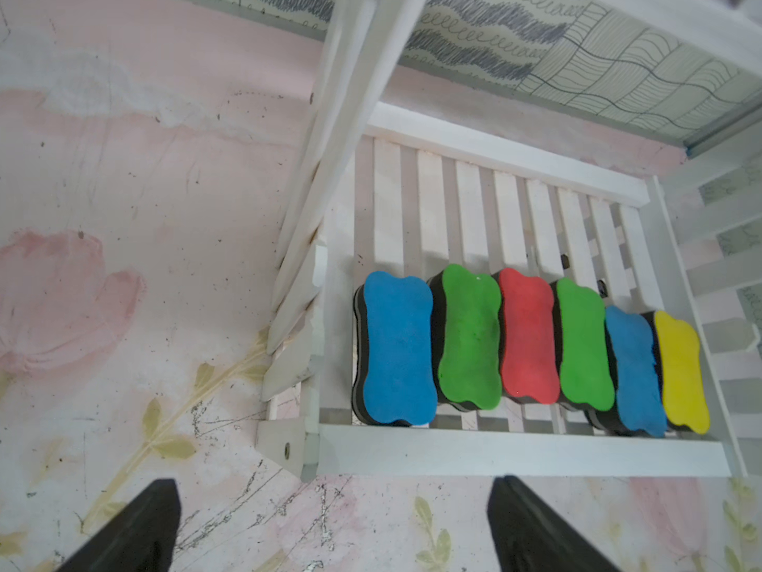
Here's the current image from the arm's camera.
Along the approach direction, how far must the gripper still advance to reach the blue eraser seen at x=396, y=349?
~0.081 m.
Which way must you shift to be aligned with the blue eraser seen at x=396, y=349: left or right?
Right.
